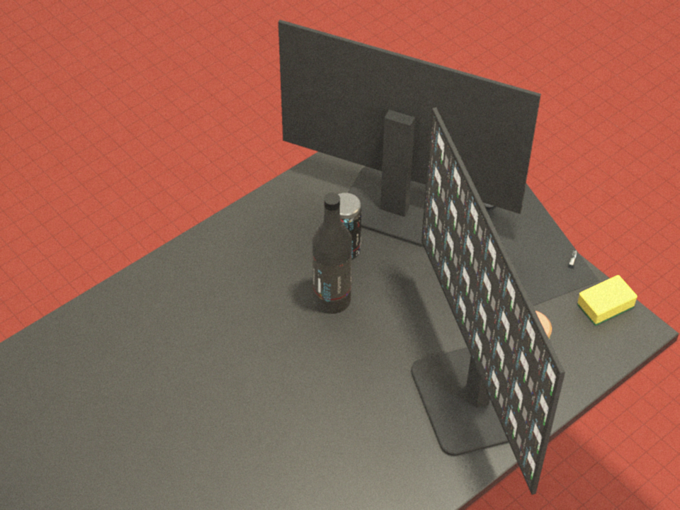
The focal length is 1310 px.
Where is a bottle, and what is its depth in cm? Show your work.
Pixel: (331, 260)
Endpoints: (312, 253), (351, 253)
Size in the image = 351 − 312 = 39 px
Actual size ≈ 7.4 cm
Depth = focal length × actual size / size in the image = 1310 × 7.4 / 39 = 248.6 cm
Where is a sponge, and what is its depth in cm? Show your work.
Pixel: (606, 300)
Endpoints: (583, 311), (630, 289)
Size in the image = √((630 − 583)² + (311 − 289)²) = 52 px
Actual size ≈ 10.5 cm
Depth = focal length × actual size / size in the image = 1310 × 10.5 / 52 = 264.5 cm
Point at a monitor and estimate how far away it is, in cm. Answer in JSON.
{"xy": [485, 326], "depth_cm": 225.0}
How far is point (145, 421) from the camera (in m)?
2.45
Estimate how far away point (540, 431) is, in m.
2.08
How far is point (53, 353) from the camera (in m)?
2.55
